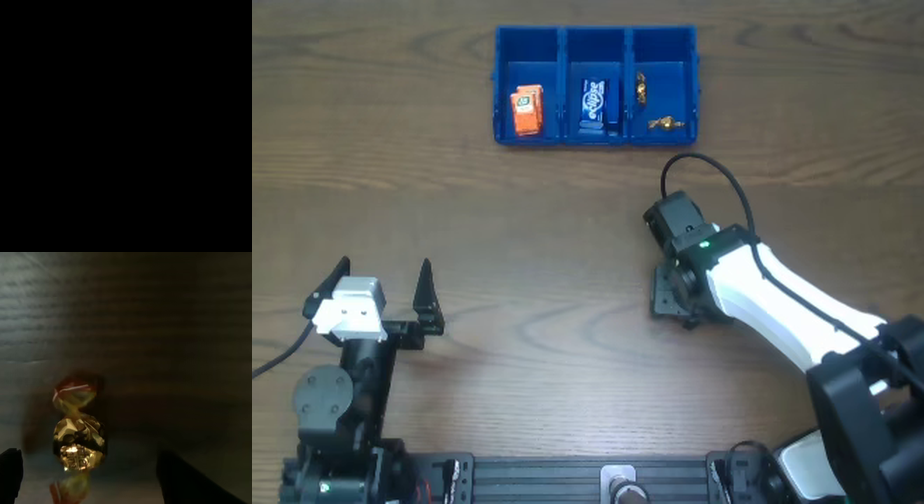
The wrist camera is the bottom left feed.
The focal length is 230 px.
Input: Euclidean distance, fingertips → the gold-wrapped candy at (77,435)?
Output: ~1.6 cm
